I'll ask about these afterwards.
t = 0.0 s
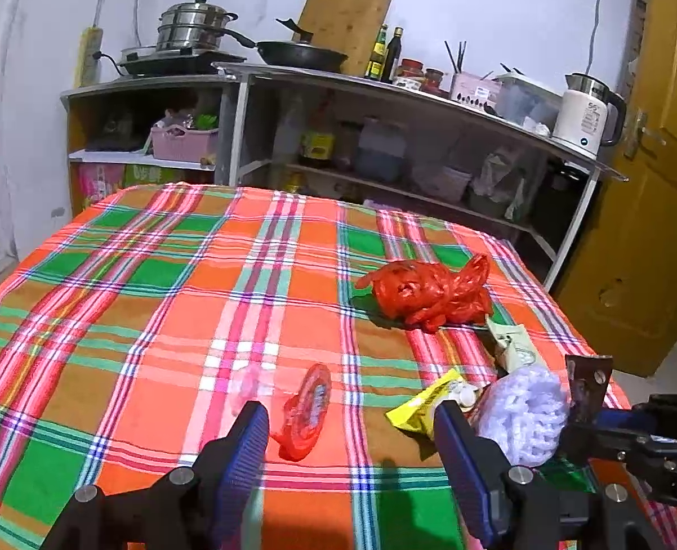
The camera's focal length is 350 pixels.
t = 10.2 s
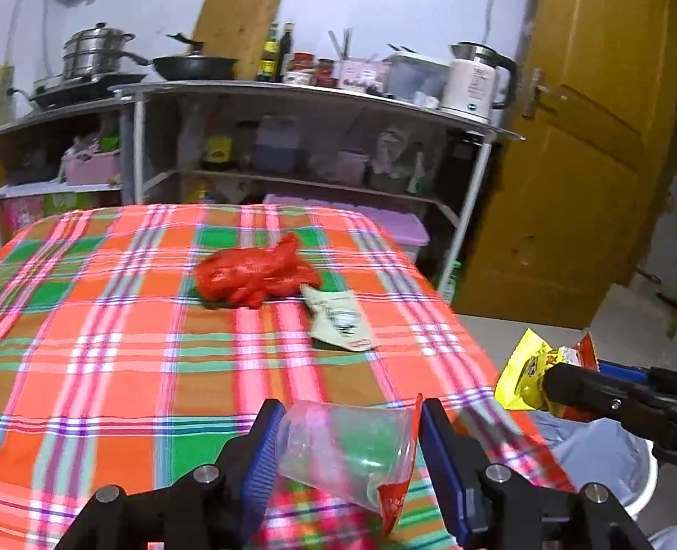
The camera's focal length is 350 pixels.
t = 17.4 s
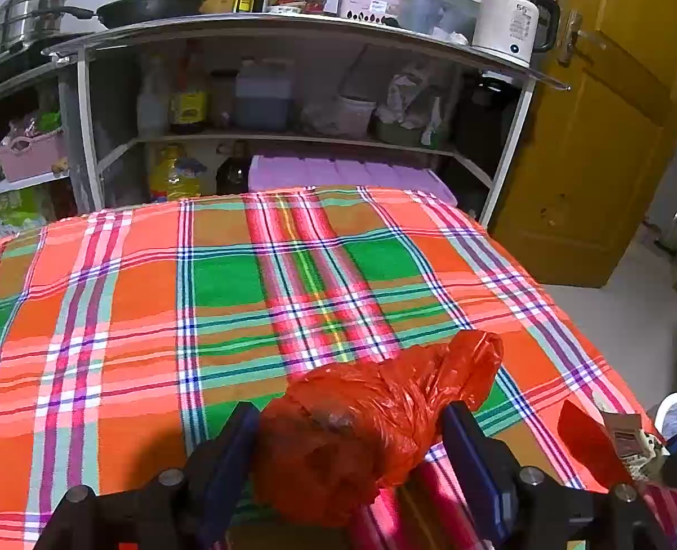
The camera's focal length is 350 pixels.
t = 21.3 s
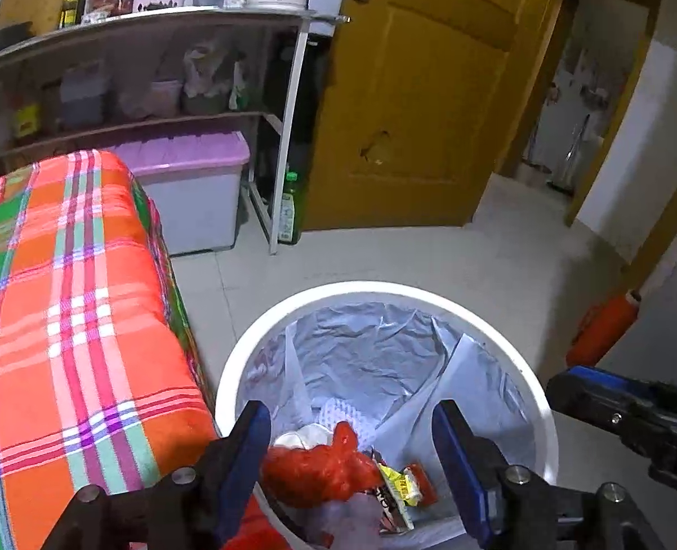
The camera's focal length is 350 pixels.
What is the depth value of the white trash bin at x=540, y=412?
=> Estimated at 8.6 in.
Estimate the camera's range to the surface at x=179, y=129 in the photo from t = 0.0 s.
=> Roughly 34.4 in from the viewpoint.
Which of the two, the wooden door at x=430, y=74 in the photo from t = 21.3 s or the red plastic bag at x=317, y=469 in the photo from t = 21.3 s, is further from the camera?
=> I think the wooden door.
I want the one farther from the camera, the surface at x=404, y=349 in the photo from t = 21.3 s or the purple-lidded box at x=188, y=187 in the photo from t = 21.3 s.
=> The purple-lidded box at x=188, y=187 in the photo from t = 21.3 s is more distant.
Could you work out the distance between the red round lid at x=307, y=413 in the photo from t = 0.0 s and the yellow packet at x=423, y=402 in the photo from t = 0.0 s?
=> Looks like 2.9 in.
